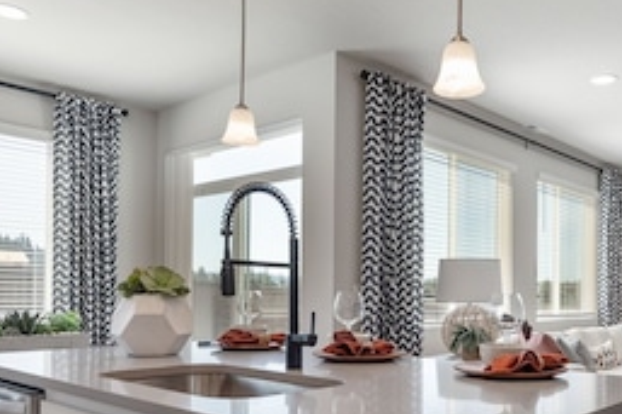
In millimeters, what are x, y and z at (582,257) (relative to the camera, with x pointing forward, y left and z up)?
(6908, -3116, -581)

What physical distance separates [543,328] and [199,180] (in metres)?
3.53

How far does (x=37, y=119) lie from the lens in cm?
528

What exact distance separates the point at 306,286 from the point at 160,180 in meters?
2.10

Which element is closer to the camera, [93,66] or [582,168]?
[93,66]

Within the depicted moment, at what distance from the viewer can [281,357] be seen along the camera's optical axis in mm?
2241

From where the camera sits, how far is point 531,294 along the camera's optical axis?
585 centimetres

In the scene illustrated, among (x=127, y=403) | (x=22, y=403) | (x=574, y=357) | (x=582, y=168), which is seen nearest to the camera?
(x=127, y=403)

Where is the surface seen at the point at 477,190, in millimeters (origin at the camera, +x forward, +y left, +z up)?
(5546, -1497, 136)

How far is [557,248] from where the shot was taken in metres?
6.48

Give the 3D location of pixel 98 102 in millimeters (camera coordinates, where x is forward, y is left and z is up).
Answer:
(5456, 1566, 751)

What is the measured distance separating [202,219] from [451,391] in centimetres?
429

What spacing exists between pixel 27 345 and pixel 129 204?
205cm

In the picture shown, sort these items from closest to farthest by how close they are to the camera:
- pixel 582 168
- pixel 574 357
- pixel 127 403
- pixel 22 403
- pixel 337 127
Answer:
1. pixel 127 403
2. pixel 22 403
3. pixel 337 127
4. pixel 574 357
5. pixel 582 168

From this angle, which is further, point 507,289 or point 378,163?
point 507,289

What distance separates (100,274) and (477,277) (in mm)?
2921

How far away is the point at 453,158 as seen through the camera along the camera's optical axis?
17.6 ft

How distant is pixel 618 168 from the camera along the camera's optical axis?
7.24 meters

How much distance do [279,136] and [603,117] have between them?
2.79 metres

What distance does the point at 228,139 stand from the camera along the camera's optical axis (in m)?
3.03

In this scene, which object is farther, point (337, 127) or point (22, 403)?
point (337, 127)

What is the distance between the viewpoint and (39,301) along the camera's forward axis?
5.21 metres

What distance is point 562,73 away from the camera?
4.37m
